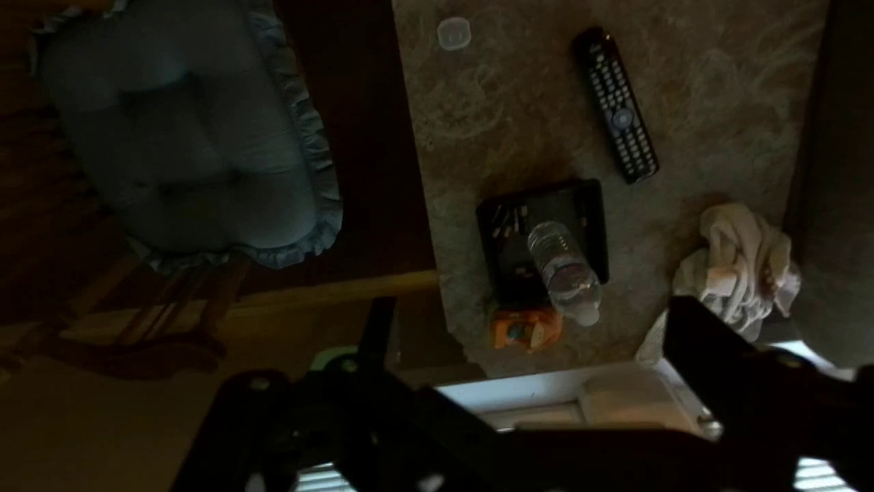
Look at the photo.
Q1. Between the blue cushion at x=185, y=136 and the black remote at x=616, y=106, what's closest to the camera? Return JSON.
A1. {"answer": "black remote"}

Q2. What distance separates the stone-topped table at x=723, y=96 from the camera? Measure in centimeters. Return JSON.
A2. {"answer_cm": 66}

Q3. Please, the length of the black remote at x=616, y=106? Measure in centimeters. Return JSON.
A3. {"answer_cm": 21}

